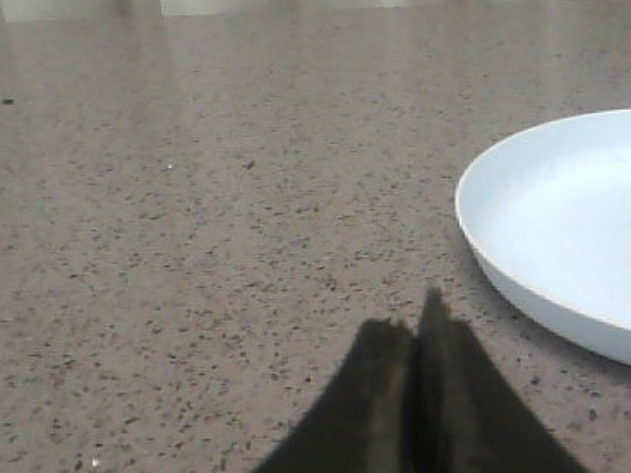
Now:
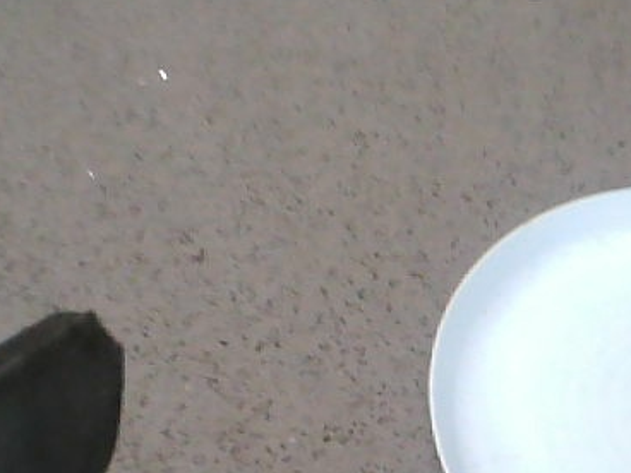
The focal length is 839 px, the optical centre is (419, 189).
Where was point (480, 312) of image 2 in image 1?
[505, 185]
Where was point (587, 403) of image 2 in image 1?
[602, 247]
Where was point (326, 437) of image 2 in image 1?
[359, 261]
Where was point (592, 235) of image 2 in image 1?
[607, 150]
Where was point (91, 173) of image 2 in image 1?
[159, 123]
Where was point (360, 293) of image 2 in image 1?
[395, 187]
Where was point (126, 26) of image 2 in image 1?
[197, 54]
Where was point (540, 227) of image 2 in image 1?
[560, 134]
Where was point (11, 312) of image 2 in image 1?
[77, 191]
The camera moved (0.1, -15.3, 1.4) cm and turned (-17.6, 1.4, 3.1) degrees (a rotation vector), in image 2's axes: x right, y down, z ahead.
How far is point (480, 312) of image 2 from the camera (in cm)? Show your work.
Same point in image 1: (505, 185)
Lens distortion: small
Without the rotation = (505, 185) rotated by (17.6, -1.4, -3.1) degrees = (480, -86)
Disparity in y = -86 - 312 = -398 px
Pixels from centre = -86 - 189 = -275 px
Depth = (focal length * move down - pixels from centre * move ahead) / disparity = (839 * (-15.3) - (-275) * 1.4) / (-398) = (-12836.7 - (-385)) / (-398) = -12451.7 / (-398) = 31.3 cm
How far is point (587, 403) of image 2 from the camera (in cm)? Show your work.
Same point in image 1: (602, 247)
Lens distortion: small
Without the rotation = (602, 247) rotated by (17.6, -1.4, -3.1) degrees = (581, -24)
Disparity in y = -24 - 403 = -427 px
Pixels from centre = -24 - 189 = -213 px
Depth = (focal length * move down - pixels from centre * move ahead) / disparity = (839 * (-15.3) - (-213) * 1.4) / (-427) = (-12836.7 - (-298.2)) / (-427) = -12538.5 / (-427) = 29.4 cm
